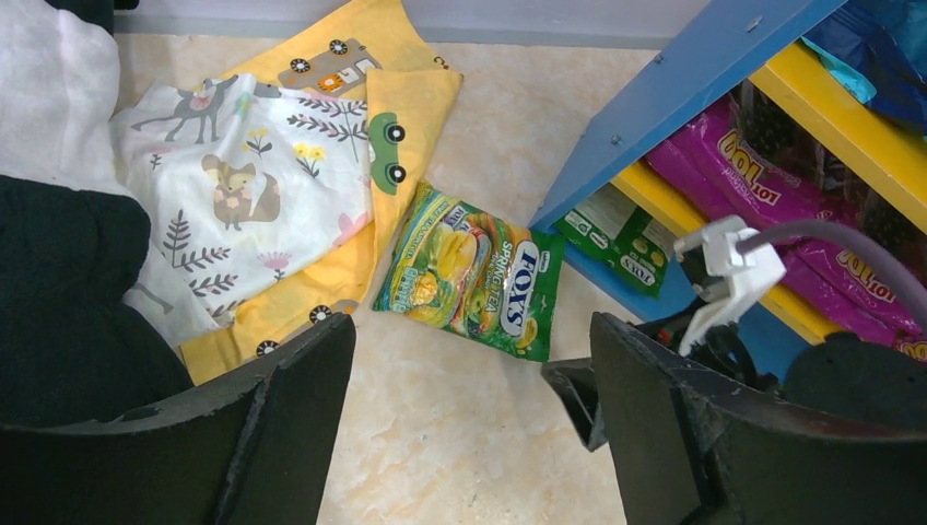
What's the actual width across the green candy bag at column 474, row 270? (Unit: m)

Around 0.117 m

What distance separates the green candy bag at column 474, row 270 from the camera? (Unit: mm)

Around 437 mm

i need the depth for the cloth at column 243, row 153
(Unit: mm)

Around 397 mm

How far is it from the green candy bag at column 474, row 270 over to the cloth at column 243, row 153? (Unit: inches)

Around 8.8 in

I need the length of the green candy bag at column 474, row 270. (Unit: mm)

Around 167 mm

